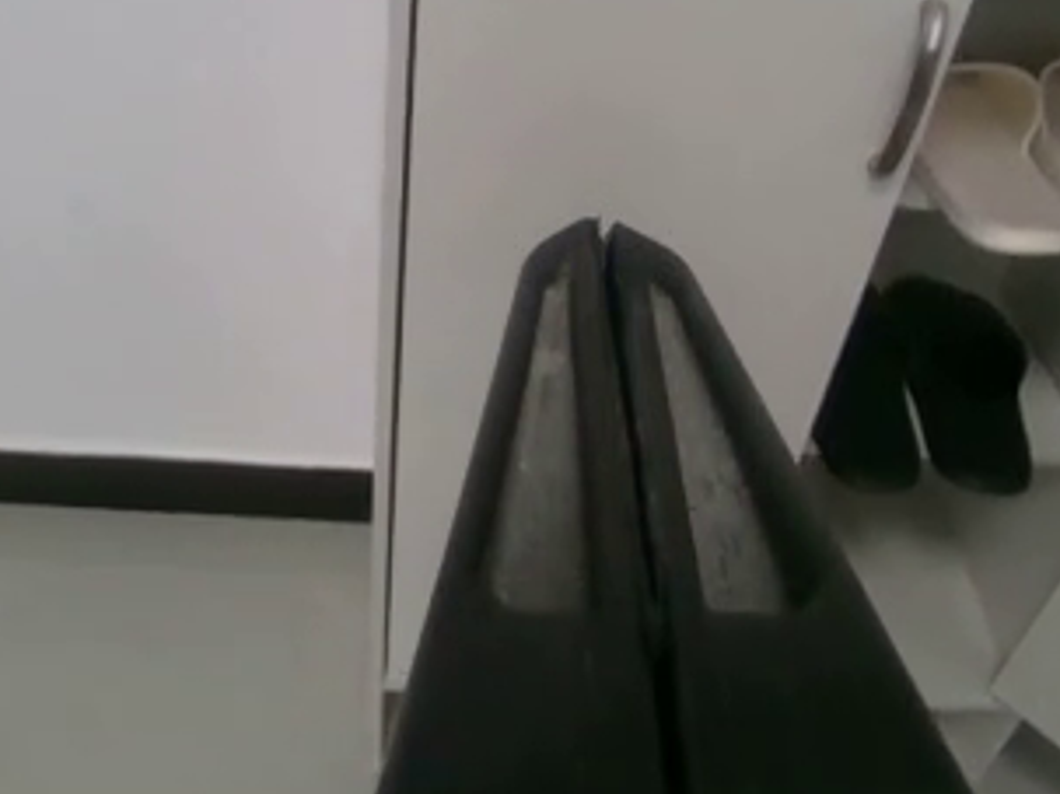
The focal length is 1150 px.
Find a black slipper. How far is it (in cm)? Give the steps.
Location: (960, 348)
Edge pixels: (915, 399), (1026, 367)
Size in the image = √((1026 − 915)² + (399 − 367)²) = 116 px
Actual size ≈ 7.7 cm
Distance = focal length × actual size ÷ size in the image = 1150 × 7.7 ÷ 116 = 76.3 cm
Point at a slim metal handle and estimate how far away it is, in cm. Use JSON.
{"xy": [890, 155], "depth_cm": 49.1}
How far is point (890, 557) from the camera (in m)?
0.89
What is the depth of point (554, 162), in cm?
48.9
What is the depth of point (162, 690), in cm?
88.4
